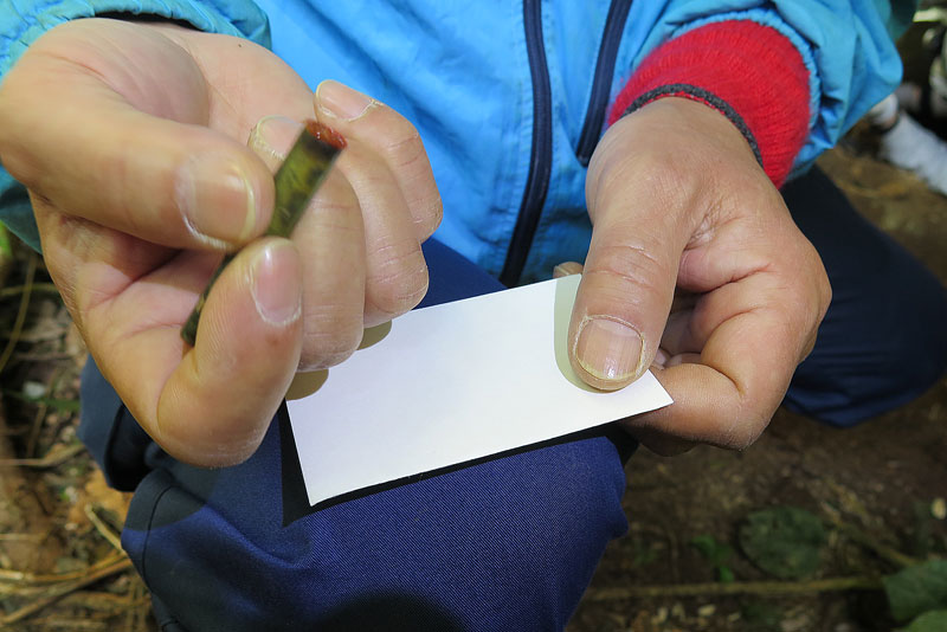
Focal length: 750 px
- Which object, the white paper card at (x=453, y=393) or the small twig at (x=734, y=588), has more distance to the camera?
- The small twig is the more distant one.
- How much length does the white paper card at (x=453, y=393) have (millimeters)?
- It's 91 millimeters long.
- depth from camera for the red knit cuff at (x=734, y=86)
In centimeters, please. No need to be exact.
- I'd say 24 centimeters.
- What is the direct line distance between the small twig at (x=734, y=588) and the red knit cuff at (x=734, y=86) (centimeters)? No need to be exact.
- My estimate is 21 centimeters.
